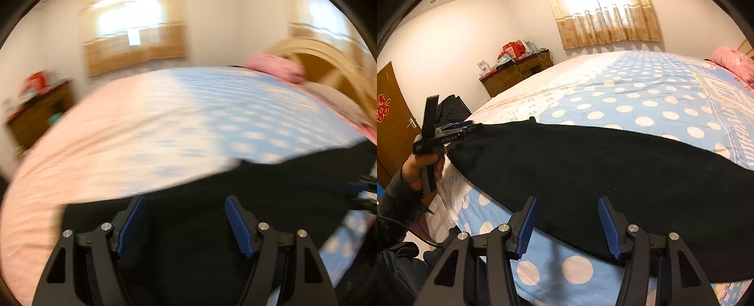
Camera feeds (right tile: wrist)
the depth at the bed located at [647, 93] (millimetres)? 278
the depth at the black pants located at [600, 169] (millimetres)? 159
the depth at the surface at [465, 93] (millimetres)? 1682
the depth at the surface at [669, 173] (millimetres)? 124
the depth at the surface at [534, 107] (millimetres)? 393
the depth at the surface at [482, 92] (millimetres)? 1920
